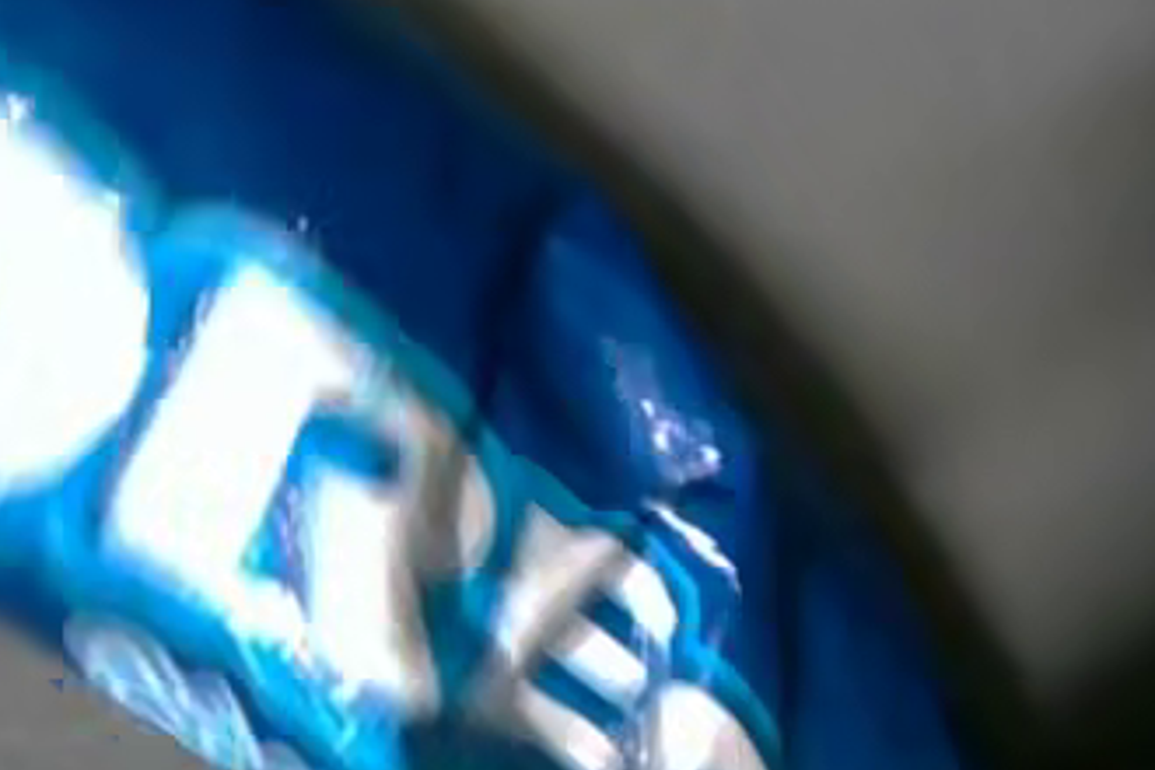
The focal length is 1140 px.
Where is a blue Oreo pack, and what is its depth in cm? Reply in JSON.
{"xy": [117, 274], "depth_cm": 6.9}
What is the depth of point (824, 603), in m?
0.078
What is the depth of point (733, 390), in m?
0.083
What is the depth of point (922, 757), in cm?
7.7
